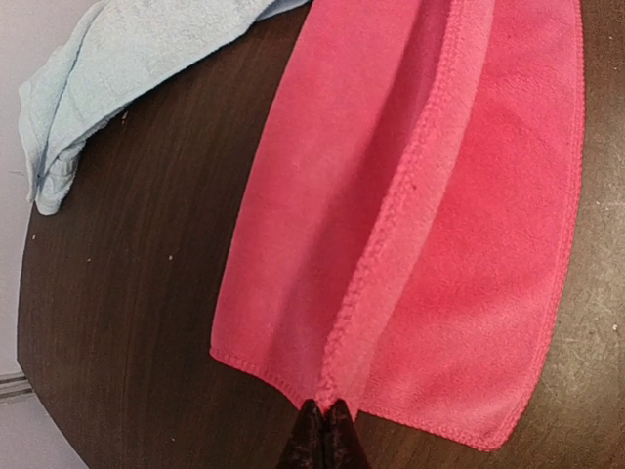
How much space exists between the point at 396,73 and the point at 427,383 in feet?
0.49

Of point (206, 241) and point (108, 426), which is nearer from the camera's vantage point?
point (206, 241)

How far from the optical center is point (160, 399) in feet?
0.64

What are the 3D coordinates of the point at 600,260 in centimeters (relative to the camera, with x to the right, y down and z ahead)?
(12.8, 0.7, 11.3)

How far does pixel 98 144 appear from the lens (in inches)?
9.68

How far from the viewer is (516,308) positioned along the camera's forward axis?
124 mm

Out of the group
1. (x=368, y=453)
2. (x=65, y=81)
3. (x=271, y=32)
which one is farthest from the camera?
(x=65, y=81)

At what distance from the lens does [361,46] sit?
158mm

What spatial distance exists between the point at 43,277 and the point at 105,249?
0.15 meters

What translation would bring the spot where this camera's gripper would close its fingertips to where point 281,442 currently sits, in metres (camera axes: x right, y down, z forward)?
(-0.023, 0.058, 0.068)

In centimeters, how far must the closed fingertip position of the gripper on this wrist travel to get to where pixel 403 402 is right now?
6.1

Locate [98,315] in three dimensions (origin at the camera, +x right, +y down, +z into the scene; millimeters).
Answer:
(-186, 59, 227)

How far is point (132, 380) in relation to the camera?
0.682 ft

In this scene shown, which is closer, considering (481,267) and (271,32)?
(481,267)

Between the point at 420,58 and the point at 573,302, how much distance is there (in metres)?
0.14

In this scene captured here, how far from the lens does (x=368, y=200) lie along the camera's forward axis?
148mm

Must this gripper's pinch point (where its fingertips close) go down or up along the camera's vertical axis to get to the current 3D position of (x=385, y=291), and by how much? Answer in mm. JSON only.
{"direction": "up", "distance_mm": 35}

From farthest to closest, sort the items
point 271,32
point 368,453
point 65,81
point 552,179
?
1. point 65,81
2. point 271,32
3. point 368,453
4. point 552,179

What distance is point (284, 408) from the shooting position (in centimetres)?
16.2

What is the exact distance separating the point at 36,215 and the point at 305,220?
0.36 meters

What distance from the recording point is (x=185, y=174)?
0.20 m

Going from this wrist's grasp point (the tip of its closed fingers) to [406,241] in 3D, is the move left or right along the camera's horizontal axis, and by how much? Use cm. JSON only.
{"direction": "right", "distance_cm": 3.1}

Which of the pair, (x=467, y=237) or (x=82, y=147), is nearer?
(x=467, y=237)

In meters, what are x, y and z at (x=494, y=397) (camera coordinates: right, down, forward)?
(0.079, 0.069, 0.124)

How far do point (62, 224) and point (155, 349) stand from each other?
18.4 cm

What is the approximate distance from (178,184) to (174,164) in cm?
1.6

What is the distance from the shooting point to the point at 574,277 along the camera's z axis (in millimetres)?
117
